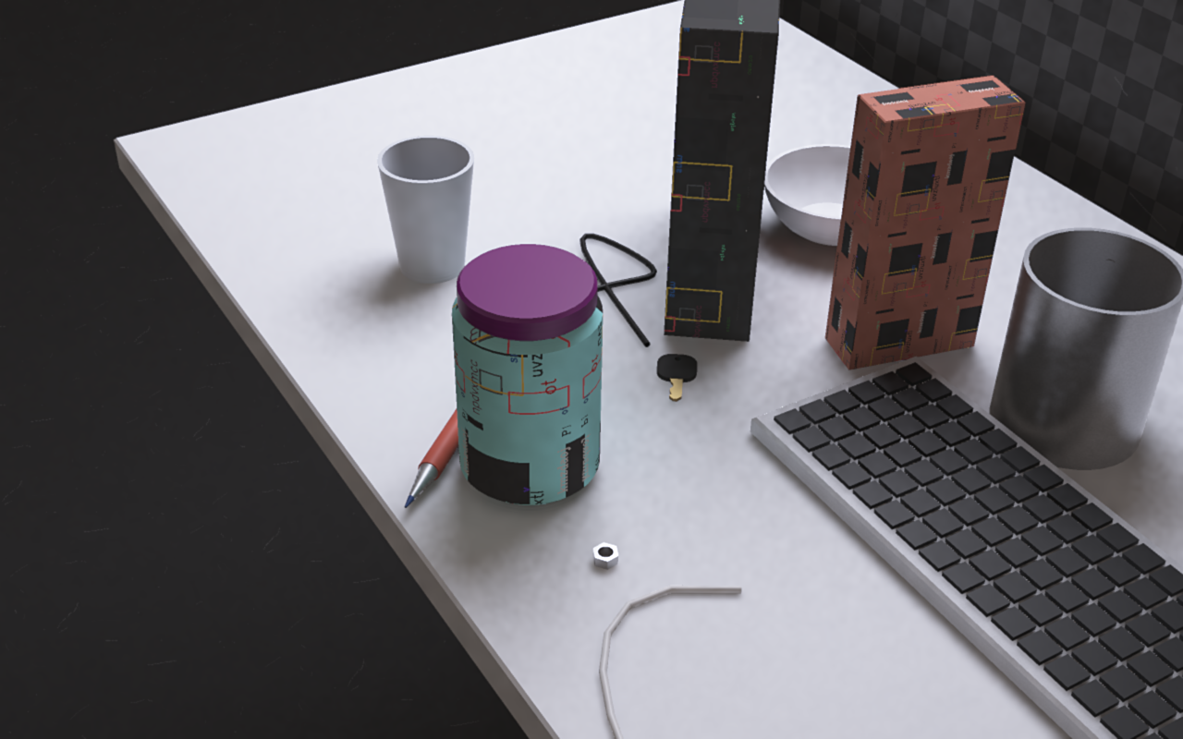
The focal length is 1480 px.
1. Which has the lower depth value, the marker at 435,458 or pixel 65,545?
1. the marker at 435,458 2. pixel 65,545
1.
2. need distance the key at 676,372 to the box at 719,164
1. 0.137 meters 2. 0.073 meters
1.
3. camera to the key at 676,372 distance pls
1. 1.576 meters 2. 0.951 meters 3. 4.326 meters 4. 2.611 meters
2.
4. Please report the distance between the lens and the box at 719,164.
1. 1.585 meters 2. 0.907 meters
2.
5. What distance separates pixel 900,247 from the camera?
1. 1.742 meters 2. 3.328 meters 3. 6.359 meters 4. 0.912 meters
4.
